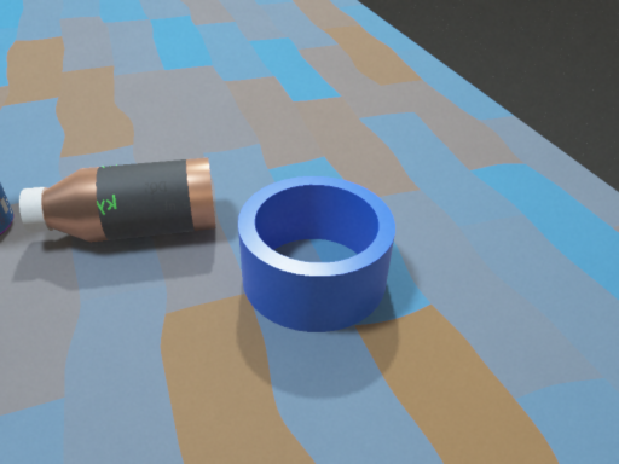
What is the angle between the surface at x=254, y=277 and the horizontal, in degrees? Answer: 90°
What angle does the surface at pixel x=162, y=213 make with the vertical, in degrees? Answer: 12°
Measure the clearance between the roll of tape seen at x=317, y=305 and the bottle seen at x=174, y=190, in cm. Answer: 2.8cm
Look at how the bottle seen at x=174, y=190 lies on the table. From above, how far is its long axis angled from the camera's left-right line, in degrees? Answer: 12°
